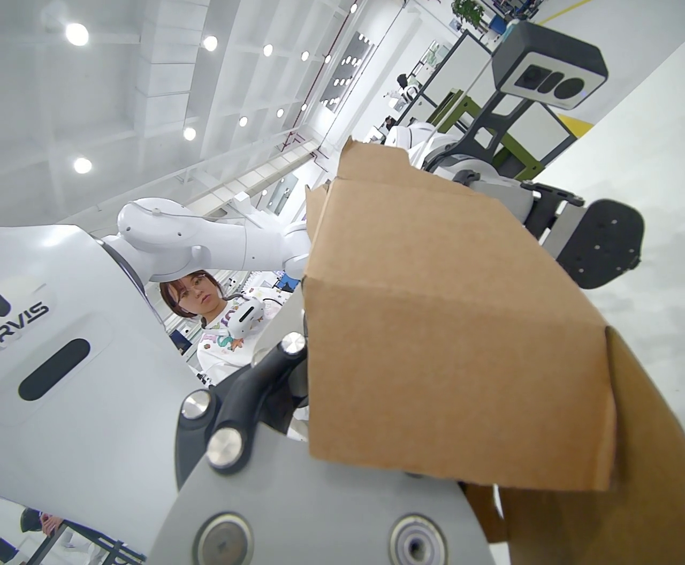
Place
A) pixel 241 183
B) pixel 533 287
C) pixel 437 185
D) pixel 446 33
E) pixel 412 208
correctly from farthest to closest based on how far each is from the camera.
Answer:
pixel 241 183
pixel 446 33
pixel 437 185
pixel 412 208
pixel 533 287

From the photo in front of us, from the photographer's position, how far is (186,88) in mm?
3813

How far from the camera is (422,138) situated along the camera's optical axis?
0.937ft

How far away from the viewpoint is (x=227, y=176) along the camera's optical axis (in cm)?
511.9

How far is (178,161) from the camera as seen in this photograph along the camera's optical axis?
14.537ft

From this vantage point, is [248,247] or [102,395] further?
[248,247]

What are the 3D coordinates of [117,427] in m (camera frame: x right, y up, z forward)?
(-0.250, -0.178, 0.260)

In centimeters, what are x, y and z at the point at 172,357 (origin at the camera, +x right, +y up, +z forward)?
(-23.6, -12.4, 34.4)

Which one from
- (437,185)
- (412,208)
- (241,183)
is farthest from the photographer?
(241,183)

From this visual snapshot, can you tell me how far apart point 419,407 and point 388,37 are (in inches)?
231.89

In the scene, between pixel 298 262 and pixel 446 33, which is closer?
pixel 298 262

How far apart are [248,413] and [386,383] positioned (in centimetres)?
3.6

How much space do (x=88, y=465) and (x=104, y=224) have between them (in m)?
4.798

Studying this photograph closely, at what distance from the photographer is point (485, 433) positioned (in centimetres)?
5.5

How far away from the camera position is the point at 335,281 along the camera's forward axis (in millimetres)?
63

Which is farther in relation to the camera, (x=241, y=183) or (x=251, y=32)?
(x=241, y=183)

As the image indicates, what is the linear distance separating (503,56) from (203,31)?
523.8 centimetres

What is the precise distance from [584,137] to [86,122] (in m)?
4.774

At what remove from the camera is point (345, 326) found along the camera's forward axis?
59mm

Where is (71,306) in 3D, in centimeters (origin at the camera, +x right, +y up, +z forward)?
(-27.8, -4.0, 24.1)

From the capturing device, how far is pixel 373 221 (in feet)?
0.281

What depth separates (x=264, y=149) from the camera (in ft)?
18.009

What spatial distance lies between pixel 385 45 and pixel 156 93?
382.8 centimetres
